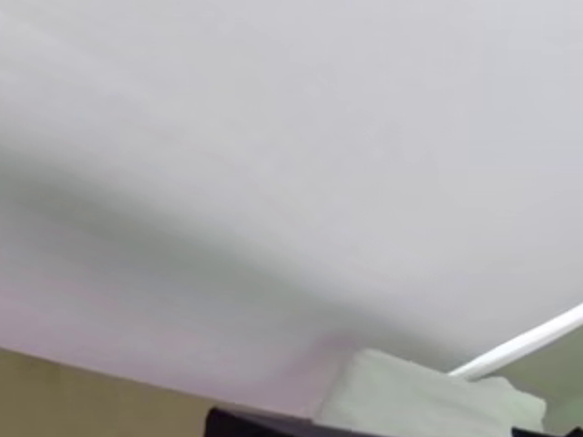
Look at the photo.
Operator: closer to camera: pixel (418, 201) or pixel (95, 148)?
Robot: Pixel (95, 148), it seems.
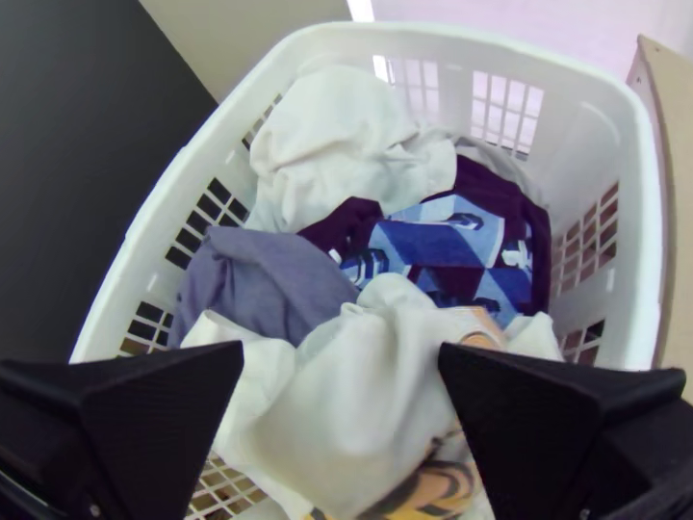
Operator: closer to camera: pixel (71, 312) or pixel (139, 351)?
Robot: Pixel (139, 351), it seems.
